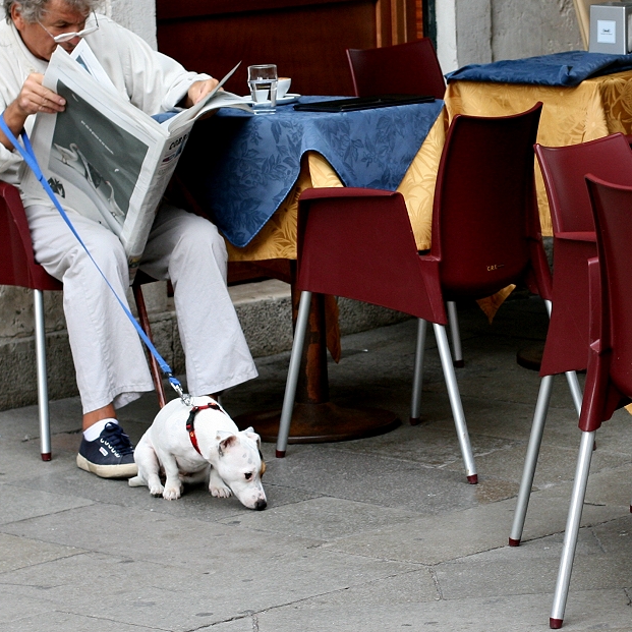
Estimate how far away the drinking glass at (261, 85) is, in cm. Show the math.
Endpoints: (262, 64), (264, 113)
Physical size ≈ 16.1 cm
Apparent size = √((264 - 262)² + (113 - 64)²) = 49 px
Focal length ≈ 2660 px
Depth = focal length × physical size / apparent size = 2660 × 16.1 / 49 = 874.0 cm
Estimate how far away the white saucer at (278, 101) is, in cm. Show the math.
Endpoints: (243, 100), (301, 96)
Physical size ≈ 19.6 cm
Apparent size = √((301 - 243)² + (100 - 96)²) = 58 px
Depth = focal length × physical size / apparent size = 2660 × 19.6 / 58 = 898.9 cm
